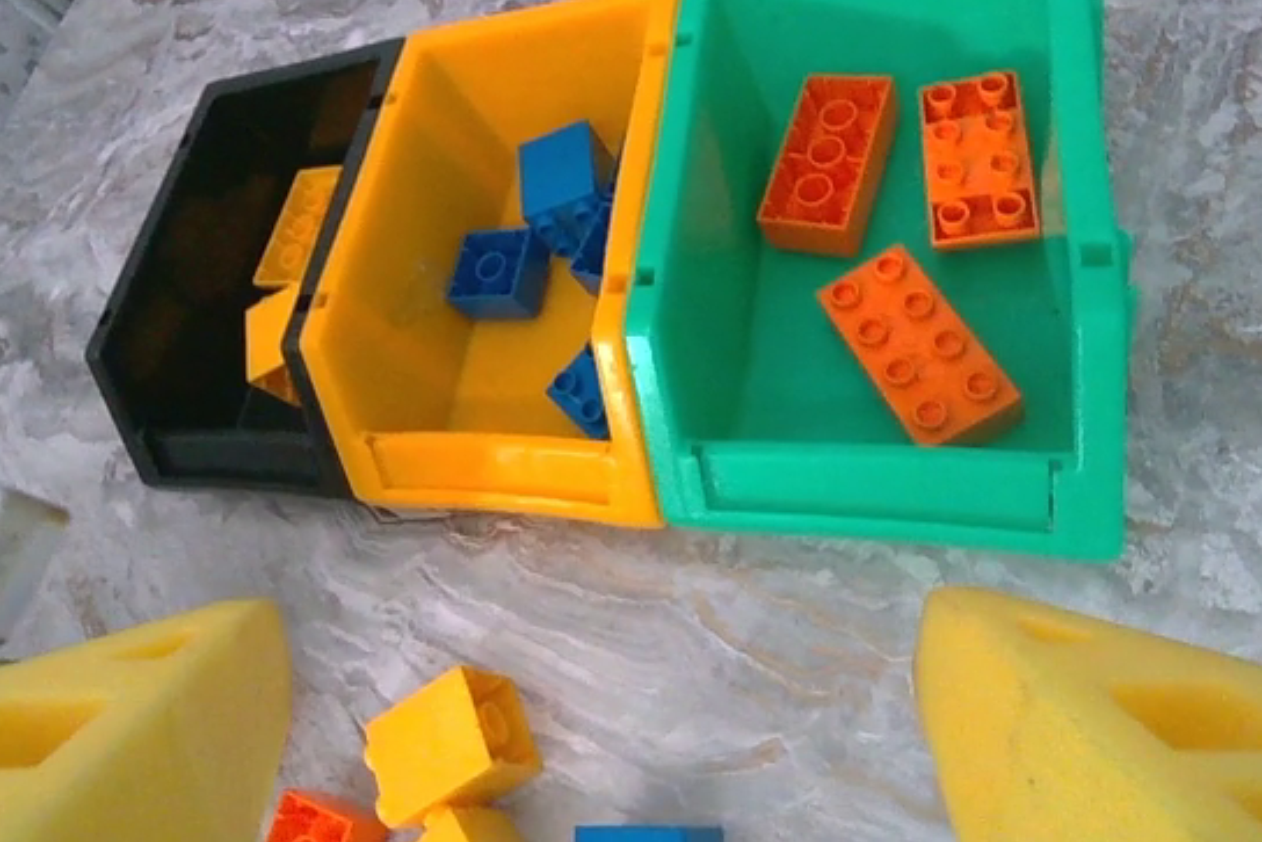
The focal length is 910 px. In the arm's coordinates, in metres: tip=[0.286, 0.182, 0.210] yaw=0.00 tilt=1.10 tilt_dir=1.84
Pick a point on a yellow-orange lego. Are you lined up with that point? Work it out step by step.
Yellow-orange lego: at (943, 386)
Going straight down, the gripper lands at: (936, 792)
Offset right in the image ~ 0.028 m
Offset up in the image ~ 0.101 m
Image right, in the arm's axes = (cos(yaw), sin(yaw)) = (cos(0.00), sin(0.00)) = (1.000, 0.000)
Image up, in the arm's axes = (-sin(yaw), cos(yaw)) = (0.000, 1.000)
Move = offset right * image right + offset up * image up = 0.028 * (1.000, 0.000) + 0.101 * (0.000, 1.000) = (0.028, 0.101) m
Goal = tip + move = (0.286, 0.182) + (0.028, 0.101) = (0.314, 0.283) m
Distance to move = sqrt(0.028**2 + 0.101**2) = 0.105 m
Lined up (within 0.02 m)? 0.105 >= 0.02, so no
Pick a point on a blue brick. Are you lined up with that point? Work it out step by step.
Blue brick: at (499, 281)
Going straight down, the gripper lands at: (936, 792)
Offset right in the image ~ -0.122 m
Offset up in the image ~ 0.182 m
Image right, in the arm's axes = (cos(yaw), sin(yaw)) = (cos(0.00), sin(0.00)) = (1.000, 0.000)
Image up, in the arm's axes = (-sin(yaw), cos(yaw)) = (0.000, 1.000)
Move = offset right * image right + offset up * image up = -0.122 * (1.000, 0.000) + 0.182 * (0.000, 1.000) = (-0.122, 0.182) m
Goal = tip + move = (0.286, 0.182) + (-0.122, 0.182) = (0.164, 0.364) m
Distance to move = sqrt((-0.122)**2 + 0.182**2) = 0.219 m
Lined up (within 0.02 m)? 0.219 >= 0.02, so no
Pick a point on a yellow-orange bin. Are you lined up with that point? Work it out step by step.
Yellow-orange bin: at (441, 416)
Going straight down, the gripper lands at: (936, 792)
Offset right in the image ~ -0.157 m
Offset up in the image ~ 0.139 m
Image right, in the arm's axes = (cos(yaw), sin(yaw)) = (cos(0.00), sin(0.00)) = (1.000, 0.000)
Image up, in the arm's axes = (-sin(yaw), cos(yaw)) = (0.000, 1.000)
Move = offset right * image right + offset up * image up = -0.157 * (1.000, 0.000) + 0.139 * (0.000, 1.000) = (-0.157, 0.139) m
Goal = tip + move = (0.286, 0.182) + (-0.157, 0.139) = (0.129, 0.321) m
Distance to move = sqrt((-0.157)**2 + 0.139**2) = 0.210 m
Lined up (within 0.02 m)? 0.210 >= 0.02, so no
